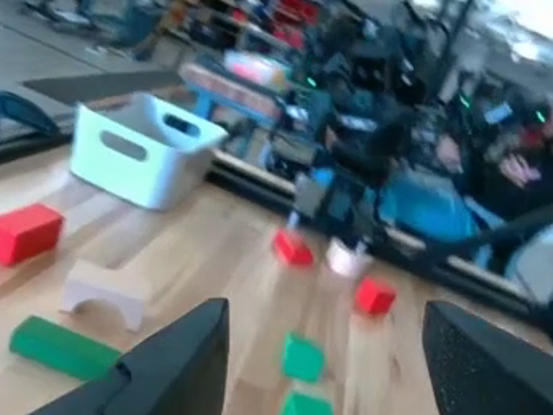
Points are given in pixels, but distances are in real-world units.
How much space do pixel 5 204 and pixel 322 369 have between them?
333 mm

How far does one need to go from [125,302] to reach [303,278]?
26.5 centimetres

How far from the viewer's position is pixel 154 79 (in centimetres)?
507.1

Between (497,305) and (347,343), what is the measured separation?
0.367 m

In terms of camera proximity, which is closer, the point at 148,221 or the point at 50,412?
the point at 50,412

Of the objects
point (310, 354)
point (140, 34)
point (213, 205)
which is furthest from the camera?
point (140, 34)

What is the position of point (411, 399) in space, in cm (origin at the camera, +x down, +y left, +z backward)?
(17.4, -12.2, -45.8)

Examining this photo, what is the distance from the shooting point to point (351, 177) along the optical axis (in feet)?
2.465

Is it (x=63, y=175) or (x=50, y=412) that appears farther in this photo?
(x=63, y=175)

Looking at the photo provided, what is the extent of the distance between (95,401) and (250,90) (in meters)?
1.875

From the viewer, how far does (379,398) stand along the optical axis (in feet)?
1.450

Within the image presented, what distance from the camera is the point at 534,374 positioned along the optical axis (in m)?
0.071

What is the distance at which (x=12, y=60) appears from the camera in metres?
4.255

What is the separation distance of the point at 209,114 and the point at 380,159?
4.106 feet

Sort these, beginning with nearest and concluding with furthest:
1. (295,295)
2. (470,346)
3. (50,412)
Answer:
(50,412) → (470,346) → (295,295)

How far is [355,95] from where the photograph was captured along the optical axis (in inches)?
23.56

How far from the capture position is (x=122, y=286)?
1.287ft

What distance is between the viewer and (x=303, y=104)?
2.009 ft

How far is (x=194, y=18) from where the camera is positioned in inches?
195.58

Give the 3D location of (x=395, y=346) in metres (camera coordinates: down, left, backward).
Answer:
(0.148, -0.126, -0.541)

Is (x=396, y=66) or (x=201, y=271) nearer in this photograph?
(x=201, y=271)

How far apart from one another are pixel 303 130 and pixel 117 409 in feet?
1.838

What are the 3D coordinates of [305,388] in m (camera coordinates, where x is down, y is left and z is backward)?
(0.147, -0.024, -0.414)
